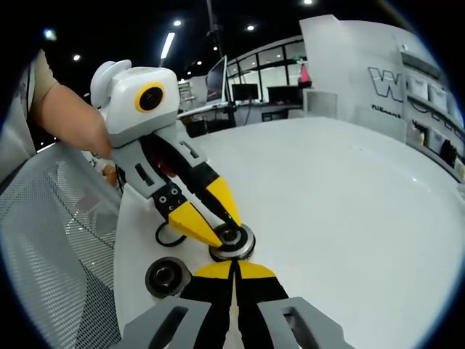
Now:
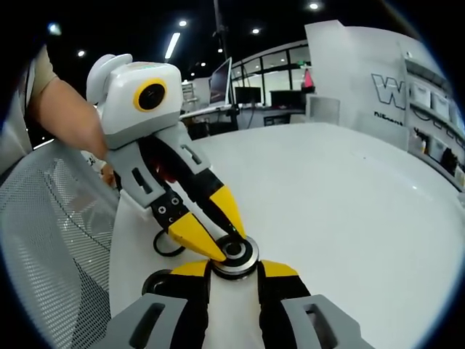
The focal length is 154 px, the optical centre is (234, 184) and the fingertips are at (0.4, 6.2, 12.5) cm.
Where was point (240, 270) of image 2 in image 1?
[235, 255]
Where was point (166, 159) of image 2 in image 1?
[166, 155]
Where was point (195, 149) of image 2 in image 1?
[192, 145]
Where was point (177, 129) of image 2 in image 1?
[176, 127]
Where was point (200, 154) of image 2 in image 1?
[197, 149]
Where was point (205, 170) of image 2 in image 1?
[202, 163]
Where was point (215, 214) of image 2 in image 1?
[212, 204]
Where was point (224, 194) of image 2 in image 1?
[220, 185]
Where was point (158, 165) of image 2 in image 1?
[159, 161]
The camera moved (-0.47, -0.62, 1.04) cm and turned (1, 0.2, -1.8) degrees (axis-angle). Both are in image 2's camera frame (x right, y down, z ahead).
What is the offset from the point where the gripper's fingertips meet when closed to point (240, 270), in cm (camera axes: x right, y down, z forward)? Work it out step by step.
Match in image 1: (235, 255)
Lens distortion: too large to triangulate
Depth by eye ≈ 10.7 cm
Right of the camera ≈ 0.4 cm
Down from the camera ≈ 6.7 cm
From the fingertips = (right, down, depth) - fingertips = (0.4, 6.7, 10.7) - (0.4, 6.2, 12.5) = (0.0, 0.5, -1.8) cm
Would the fingertips close on that exact spot? yes
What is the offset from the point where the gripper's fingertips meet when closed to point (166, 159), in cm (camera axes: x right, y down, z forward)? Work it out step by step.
Match in image 1: (166, 155)
Lens distortion: small
Corrected for the turn = (166, 155) rotated by (-1, -0.2, 1.8) degrees = (166, 156)
Shift in y = 156 - 159 = -3 px, too small to triangulate
Depth by eye ≈ 13.5 cm
Right of the camera ≈ -6.4 cm
Down from the camera ≈ -2.4 cm
From the fingertips = (right, down, depth) - fingertips = (-6.4, -2.4, 13.5) - (0.4, 6.2, 12.5) = (-6.8, -8.6, 1.0) cm
Would the fingertips close on that exact spot? no
